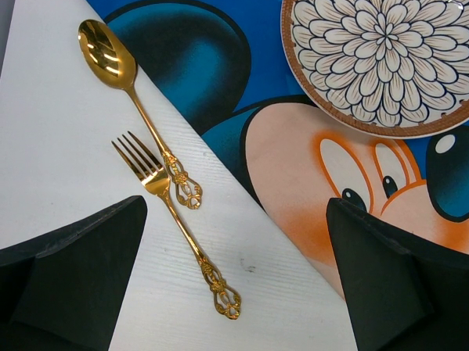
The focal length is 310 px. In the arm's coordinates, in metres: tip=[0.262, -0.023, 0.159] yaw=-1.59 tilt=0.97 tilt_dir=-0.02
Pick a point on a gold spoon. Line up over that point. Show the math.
Gold spoon: pixel (128, 84)
Spot straight below the gripper: (243, 199)
Gap right in the image ≈ -0.113 m
Gap up in the image ≈ 0.112 m
Image right, in the arm's axes = (cos(yaw), sin(yaw)) = (cos(-1.59), sin(-1.59)) = (-0.019, -1.000)
Image up, in the arm's axes = (-sin(yaw), cos(yaw)) = (1.000, -0.019)
Move = gap right × image right + gap up × image up = -0.113 × (-0.019, -1.000) + 0.112 × (1.000, -0.019) = (0.114, 0.111) m
New position = tip + move = (0.262, -0.023) + (0.114, 0.111) = (0.376, 0.088) m
Distance to move = √(0.114² + 0.111²) = 0.159 m
Lined up before moving (within 0.02 m)? 0.159 ≥ 0.02, so no
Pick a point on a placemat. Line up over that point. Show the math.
Placemat: pixel (188, 62)
Spot straight below the gripper: (243, 199)
Gap right in the image ≈ -0.054 m
Gap up in the image ≈ 0.134 m
Image right, in the arm's axes = (cos(yaw), sin(yaw)) = (cos(-1.59), sin(-1.59)) = (-0.019, -1.000)
Image up, in the arm's axes = (-sin(yaw), cos(yaw)) = (1.000, -0.019)
Move = gap right × image right + gap up × image up = -0.054 × (-0.019, -1.000) + 0.134 × (1.000, -0.019) = (0.135, 0.051) m
New position = tip + move = (0.262, -0.023) + (0.135, 0.051) = (0.397, 0.028) m
Distance to move = √(0.135² + 0.051²) = 0.144 m
Lined up before moving (within 0.02 m)? 0.144 ≥ 0.02, so no
